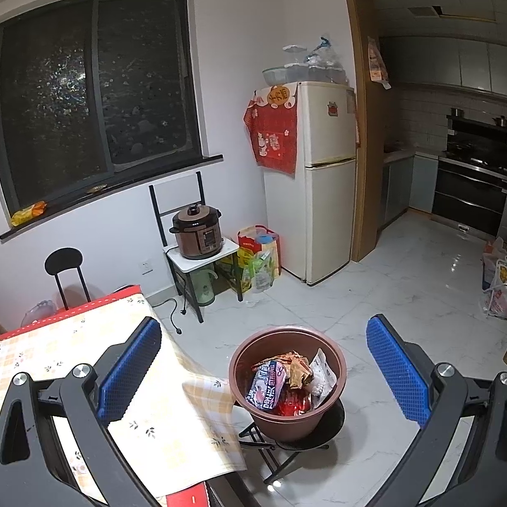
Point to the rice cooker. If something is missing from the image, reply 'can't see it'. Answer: (x=197, y=234)
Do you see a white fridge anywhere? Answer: Yes
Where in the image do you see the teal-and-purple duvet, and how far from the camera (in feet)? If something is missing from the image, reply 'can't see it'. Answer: can't see it
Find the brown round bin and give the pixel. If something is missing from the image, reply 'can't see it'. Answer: (x=287, y=400)
